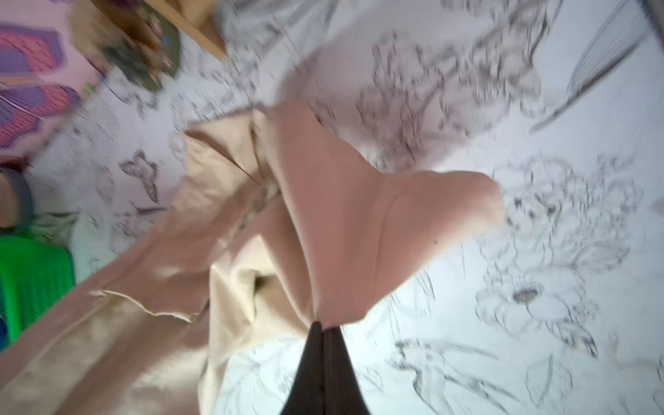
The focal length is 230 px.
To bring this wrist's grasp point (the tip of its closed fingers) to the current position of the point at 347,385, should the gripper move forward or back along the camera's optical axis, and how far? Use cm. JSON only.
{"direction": "back", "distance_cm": 3.1}

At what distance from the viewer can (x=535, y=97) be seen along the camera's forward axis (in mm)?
222

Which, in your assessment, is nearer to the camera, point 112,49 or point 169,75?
point 112,49

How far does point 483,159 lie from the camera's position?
0.24 metres

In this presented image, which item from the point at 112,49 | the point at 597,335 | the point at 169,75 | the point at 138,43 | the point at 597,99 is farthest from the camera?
the point at 169,75

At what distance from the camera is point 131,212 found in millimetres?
399

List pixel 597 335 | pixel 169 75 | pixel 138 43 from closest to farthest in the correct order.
pixel 597 335 → pixel 138 43 → pixel 169 75

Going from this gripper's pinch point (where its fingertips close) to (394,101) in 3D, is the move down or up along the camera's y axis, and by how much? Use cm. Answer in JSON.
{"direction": "up", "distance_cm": 15.6}

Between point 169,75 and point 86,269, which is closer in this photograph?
point 169,75

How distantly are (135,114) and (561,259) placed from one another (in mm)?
586

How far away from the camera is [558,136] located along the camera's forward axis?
0.22 meters

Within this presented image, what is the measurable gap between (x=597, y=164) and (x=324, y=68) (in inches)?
11.17

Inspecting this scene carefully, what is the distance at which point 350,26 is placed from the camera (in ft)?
0.86

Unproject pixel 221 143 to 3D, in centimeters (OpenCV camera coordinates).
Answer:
(-14.0, -7.5, 31.2)

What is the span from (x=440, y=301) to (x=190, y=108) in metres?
0.41

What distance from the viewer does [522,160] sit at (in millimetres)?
231

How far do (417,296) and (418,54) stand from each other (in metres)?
0.25

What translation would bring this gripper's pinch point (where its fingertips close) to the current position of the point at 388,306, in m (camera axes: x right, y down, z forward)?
(0.076, 0.067, 0.193)

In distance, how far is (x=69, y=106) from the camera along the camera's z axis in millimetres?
422

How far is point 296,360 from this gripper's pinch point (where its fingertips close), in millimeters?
293

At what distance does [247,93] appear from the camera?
0.31 m

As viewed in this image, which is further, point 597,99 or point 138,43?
point 138,43

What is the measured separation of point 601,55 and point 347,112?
0.23 m

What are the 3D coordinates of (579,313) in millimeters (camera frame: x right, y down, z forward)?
(252, 102, 232)

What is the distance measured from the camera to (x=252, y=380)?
365 millimetres

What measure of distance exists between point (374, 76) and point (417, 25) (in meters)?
0.06

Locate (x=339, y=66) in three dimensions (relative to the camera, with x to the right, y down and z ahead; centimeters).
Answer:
(1.5, -14.8, 27.1)
